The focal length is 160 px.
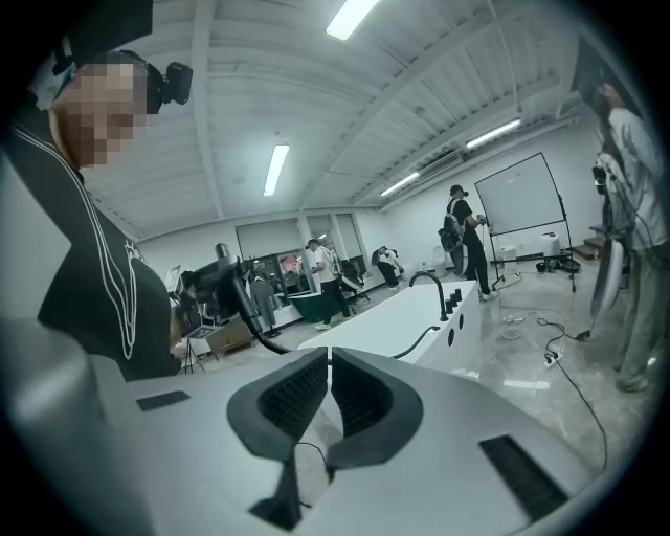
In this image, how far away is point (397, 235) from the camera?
16.796 ft

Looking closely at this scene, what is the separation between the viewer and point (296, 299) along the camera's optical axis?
3041 millimetres

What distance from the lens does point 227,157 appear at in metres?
1.578

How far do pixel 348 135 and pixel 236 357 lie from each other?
3868 mm

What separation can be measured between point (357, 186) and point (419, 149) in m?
1.681

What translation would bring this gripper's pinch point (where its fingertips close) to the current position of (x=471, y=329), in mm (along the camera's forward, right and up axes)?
(851, 1088, -418)

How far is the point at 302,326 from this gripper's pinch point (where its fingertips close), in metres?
3.367

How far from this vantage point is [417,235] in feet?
14.788

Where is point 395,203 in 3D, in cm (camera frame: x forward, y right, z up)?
(451.1, 191.3, 204.2)

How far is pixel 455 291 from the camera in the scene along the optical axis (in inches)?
35.20

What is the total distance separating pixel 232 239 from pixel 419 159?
164.84 inches

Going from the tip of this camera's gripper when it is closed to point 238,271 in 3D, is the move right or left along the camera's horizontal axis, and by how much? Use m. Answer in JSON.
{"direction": "left", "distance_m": 0.180}

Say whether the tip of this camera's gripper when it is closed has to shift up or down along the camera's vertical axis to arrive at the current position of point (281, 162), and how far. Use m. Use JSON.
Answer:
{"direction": "up", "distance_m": 1.402}

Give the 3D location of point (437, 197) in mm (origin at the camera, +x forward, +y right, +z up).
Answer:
(3624, 2813, 1959)

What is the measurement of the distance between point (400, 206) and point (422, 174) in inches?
54.99

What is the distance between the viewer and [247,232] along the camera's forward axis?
3.257m

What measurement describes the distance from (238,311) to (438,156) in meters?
4.461

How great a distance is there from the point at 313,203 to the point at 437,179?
3.239 metres

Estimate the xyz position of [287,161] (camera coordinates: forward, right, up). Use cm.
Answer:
(212.6, -72.0, 167.5)

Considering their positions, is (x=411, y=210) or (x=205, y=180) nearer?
(x=205, y=180)

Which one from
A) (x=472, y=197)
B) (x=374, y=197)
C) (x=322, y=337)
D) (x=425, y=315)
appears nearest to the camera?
(x=322, y=337)

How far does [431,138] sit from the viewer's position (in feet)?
7.053

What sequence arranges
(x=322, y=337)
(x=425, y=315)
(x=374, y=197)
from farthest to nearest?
(x=374, y=197) → (x=425, y=315) → (x=322, y=337)

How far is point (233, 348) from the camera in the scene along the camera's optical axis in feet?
8.544

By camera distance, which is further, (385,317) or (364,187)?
(364,187)

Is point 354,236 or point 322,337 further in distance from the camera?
point 354,236

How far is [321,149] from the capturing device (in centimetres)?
207.5
